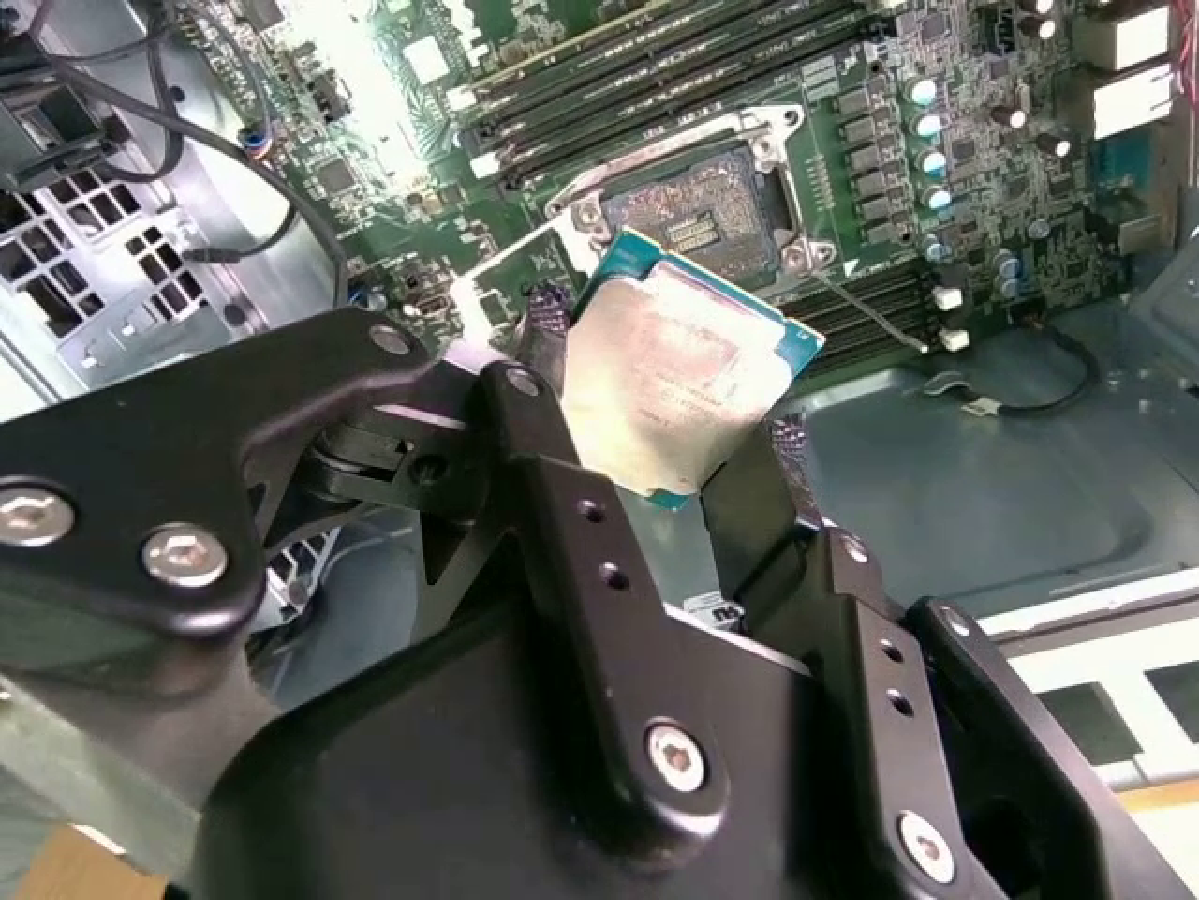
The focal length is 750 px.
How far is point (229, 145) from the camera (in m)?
0.27
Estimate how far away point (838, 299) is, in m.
0.31
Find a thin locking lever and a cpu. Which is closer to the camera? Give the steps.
Thin locking lever: pixel (879, 317), depth ≈ 31.4 cm
Cpu: pixel (680, 366), depth ≈ 14.1 cm
Compare the depths: 14.1 < 31.4
Answer: cpu
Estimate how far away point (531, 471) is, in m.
0.09
